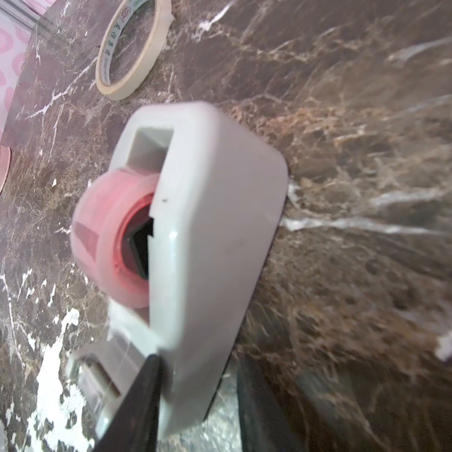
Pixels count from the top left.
Question: For the fingers to point straight at the white tape dispenser at (211, 228), how much horizontal and vertical travel is needed?
Answer: Adjust 0.003 m right and 0.050 m up.

Question: How much more forward travel do the fingers need to be level with the white tape dispenser at (211, 228)?
Answer: Roughly 0.009 m ahead of the tips.

